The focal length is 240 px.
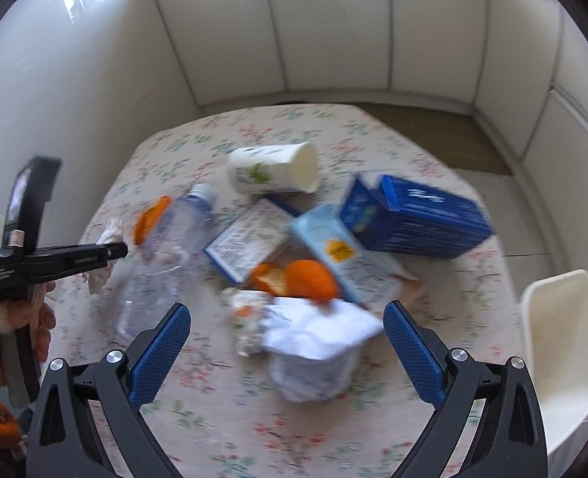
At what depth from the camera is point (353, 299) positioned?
169mm

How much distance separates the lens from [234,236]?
0.228 metres

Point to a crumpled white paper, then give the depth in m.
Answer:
[315,344], 0.127 m

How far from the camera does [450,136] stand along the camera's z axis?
0.691 m

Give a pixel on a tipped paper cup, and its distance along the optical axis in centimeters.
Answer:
(272, 168), 20.4 centimeters

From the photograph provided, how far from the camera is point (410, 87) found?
722 mm

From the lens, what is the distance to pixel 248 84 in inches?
31.16

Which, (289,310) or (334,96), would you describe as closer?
(289,310)

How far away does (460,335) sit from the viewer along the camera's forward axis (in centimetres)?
16.3

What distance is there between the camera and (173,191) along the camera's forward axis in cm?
29.6

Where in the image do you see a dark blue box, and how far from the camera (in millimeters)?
(421,219), 152 millimeters

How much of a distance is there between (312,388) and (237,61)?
97.2cm

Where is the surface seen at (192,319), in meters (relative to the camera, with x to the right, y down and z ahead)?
(-0.097, 0.077, 0.207)

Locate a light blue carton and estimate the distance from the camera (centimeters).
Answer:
[331,246], 19.3 centimeters

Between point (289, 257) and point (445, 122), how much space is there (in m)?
0.936

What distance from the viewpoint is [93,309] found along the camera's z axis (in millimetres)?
222

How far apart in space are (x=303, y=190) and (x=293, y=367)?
153mm

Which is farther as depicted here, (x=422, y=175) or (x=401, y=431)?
(x=422, y=175)

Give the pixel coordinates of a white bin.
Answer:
(557,340)

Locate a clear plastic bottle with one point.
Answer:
(167, 254)

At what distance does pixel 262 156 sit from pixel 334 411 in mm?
227

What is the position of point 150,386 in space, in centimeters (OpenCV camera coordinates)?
(-4.9, 5.1, 6.1)

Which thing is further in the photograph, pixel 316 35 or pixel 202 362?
pixel 316 35
